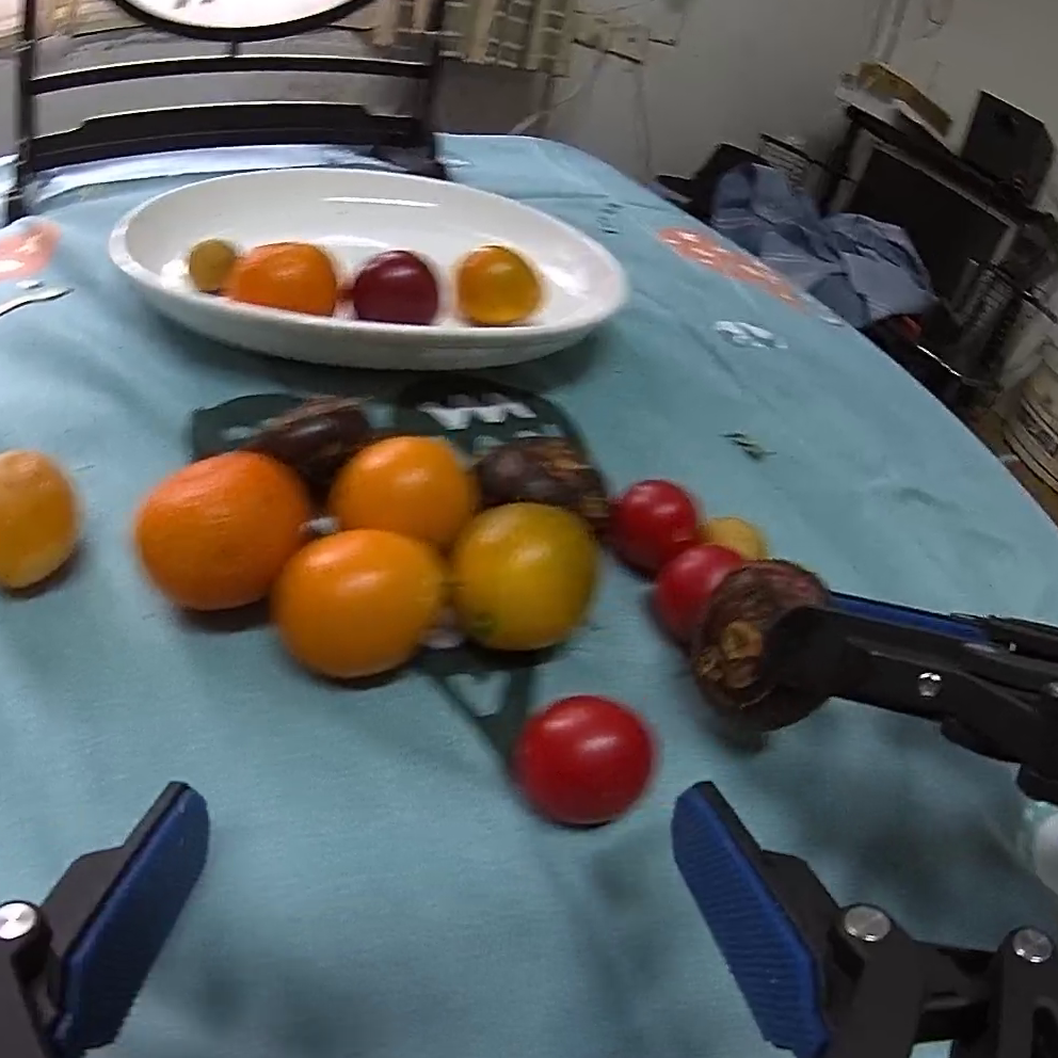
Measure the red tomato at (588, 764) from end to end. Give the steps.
True size ≈ 3.0 cm
Edges: (522, 731), (644, 792)
Apparent size = √((644 - 522)² + (792 - 731)²) = 136 px
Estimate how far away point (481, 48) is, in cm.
75.3
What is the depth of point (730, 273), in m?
0.429
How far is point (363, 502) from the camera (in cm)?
16.5
